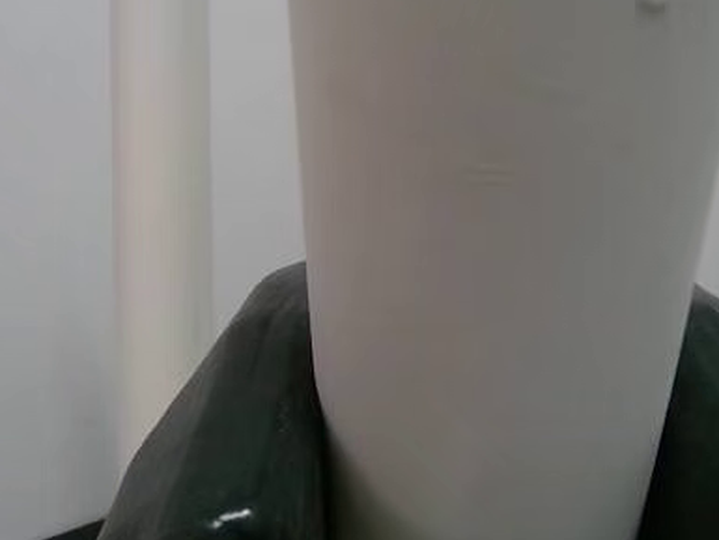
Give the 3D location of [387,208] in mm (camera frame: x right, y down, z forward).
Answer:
(2, -5, 55)

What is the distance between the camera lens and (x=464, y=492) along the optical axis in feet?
0.199

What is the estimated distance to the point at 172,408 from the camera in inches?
2.56

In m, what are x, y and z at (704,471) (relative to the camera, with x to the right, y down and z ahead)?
(0.027, 0.016, 0.058)

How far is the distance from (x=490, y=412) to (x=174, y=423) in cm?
2.5

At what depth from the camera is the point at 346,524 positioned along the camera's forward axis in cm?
6.9

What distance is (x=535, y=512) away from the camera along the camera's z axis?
61mm

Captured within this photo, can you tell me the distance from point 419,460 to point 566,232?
0.86 inches

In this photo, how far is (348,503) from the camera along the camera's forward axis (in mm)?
68

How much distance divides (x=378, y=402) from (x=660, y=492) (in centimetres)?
2.7

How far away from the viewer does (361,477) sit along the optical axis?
6.5cm

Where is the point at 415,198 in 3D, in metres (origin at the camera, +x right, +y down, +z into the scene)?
(0.004, -0.005, 0.054)

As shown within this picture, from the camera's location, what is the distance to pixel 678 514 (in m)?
0.062

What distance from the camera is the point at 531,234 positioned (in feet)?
0.173

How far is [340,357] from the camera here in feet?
0.204

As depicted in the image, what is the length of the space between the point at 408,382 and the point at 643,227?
0.021 m
